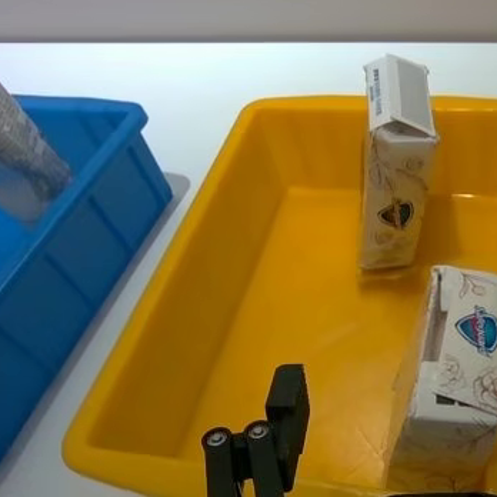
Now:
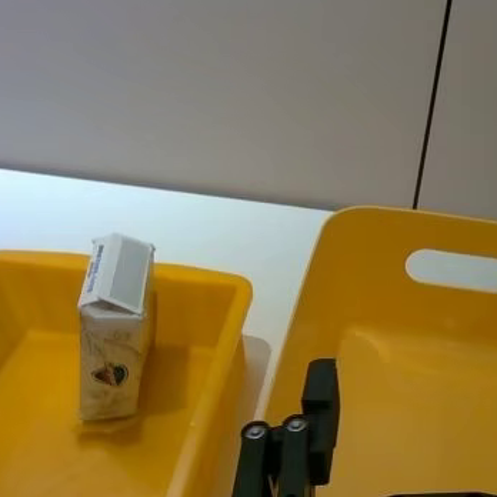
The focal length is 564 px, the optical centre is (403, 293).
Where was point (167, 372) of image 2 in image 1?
[434, 222]
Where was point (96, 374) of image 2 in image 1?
[382, 214]
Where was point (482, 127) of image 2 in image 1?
out of view
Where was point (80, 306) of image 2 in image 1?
[373, 130]
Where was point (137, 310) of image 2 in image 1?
[431, 132]
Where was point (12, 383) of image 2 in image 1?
[286, 239]
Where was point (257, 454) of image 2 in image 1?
on the gripper
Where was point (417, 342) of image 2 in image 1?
out of view
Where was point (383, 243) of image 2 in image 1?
out of view
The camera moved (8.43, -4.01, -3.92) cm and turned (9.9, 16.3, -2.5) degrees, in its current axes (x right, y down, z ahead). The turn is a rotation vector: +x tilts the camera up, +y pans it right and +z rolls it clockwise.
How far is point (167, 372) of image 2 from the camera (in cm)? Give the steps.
In image 1: (434, 222)
Lens distortion: small
Without the rotation = (434, 222) rotated by (-9.9, -16.3, 2.5) degrees = (272, 318)
Parallax in x = 272 - 167 = 105 px
Pixels from centre = 272 - 403 = -131 px
Depth = (focal length * move right - pixels from centre * move ahead) / parallax = (564 * 8.43 - (-131) * (-3.92)) / 105 = (4754.52 - 513.52) / 105 = 4241 / 105 = 40.4 cm
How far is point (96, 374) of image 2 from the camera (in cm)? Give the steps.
In image 1: (382, 214)
Lens distortion: small
Without the rotation = (382, 214) rotated by (-9.9, -16.3, 2.5) degrees = (217, 307)
Parallax in x = 217 - 96 = 121 px
Pixels from centre = 217 - 403 = -186 px
Depth = (focal length * move right - pixels from centre * move ahead) / parallax = (564 * 8.43 - (-186) * (-3.92)) / 121 = (4754.52 - 729.12) / 121 = 4025.4 / 121 = 33.3 cm
